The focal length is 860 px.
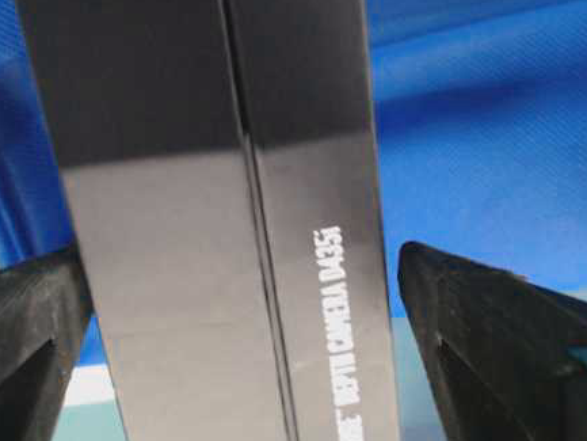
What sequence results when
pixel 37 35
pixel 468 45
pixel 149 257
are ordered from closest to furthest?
pixel 37 35
pixel 149 257
pixel 468 45

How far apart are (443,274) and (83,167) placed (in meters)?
0.06

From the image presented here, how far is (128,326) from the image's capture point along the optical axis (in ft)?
0.49

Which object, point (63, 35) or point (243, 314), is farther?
point (243, 314)

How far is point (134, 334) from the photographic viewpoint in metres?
0.15

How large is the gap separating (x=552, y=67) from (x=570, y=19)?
0.01 m

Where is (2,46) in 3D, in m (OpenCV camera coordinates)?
(-0.070, -0.042, 0.203)

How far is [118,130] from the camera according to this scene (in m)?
0.13

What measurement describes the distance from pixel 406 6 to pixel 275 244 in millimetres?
102

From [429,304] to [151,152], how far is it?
5.4 centimetres

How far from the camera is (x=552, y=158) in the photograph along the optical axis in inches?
9.95

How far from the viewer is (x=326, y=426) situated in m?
0.17

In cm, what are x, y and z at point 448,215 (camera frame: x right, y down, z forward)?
(4.5, -0.2, 25.6)

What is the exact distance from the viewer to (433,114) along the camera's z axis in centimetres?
24.1

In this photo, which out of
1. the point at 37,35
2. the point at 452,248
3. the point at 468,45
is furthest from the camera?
the point at 452,248

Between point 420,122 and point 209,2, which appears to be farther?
point 420,122

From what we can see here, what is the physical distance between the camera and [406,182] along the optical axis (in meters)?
0.25

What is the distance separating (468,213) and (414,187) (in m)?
0.02

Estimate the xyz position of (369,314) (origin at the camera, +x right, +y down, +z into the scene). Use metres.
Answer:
(0.014, 0.017, 0.157)

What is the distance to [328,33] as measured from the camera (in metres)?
0.13

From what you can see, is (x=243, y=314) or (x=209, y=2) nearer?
(x=209, y=2)

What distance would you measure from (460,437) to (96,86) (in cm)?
7.8

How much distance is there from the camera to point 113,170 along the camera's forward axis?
137mm
